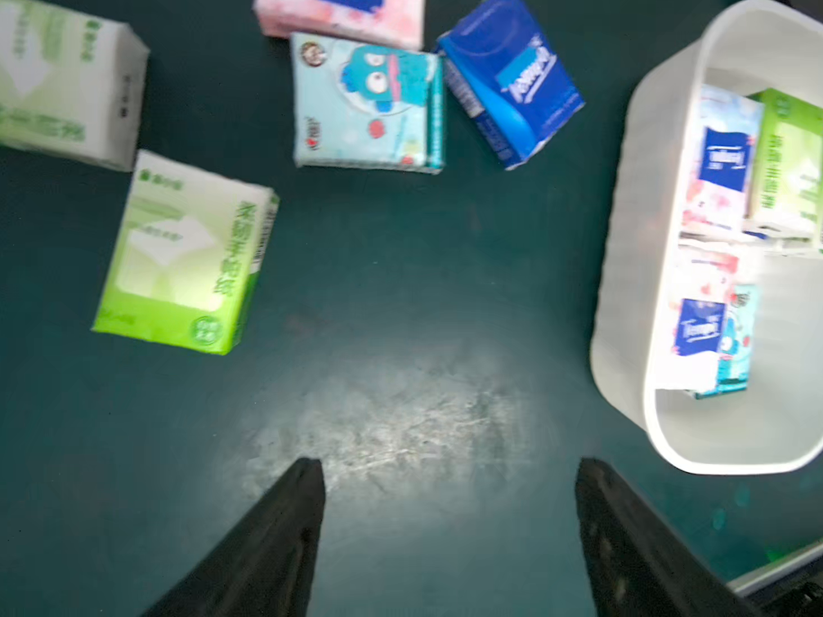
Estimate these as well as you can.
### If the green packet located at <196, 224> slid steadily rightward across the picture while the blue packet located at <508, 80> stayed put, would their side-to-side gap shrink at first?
yes

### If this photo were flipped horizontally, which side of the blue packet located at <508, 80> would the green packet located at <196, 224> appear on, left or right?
right

